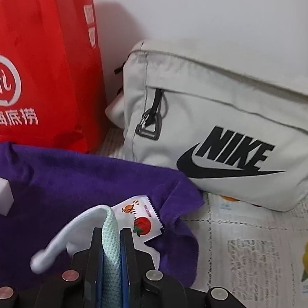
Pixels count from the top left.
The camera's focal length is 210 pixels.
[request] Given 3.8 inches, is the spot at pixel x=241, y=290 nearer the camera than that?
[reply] no
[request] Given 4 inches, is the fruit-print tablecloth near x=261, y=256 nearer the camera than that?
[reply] no
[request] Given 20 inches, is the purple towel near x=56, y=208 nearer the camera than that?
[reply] yes
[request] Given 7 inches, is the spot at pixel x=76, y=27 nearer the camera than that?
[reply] no
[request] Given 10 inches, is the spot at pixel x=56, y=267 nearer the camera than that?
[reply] yes
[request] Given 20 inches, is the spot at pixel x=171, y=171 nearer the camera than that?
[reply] yes
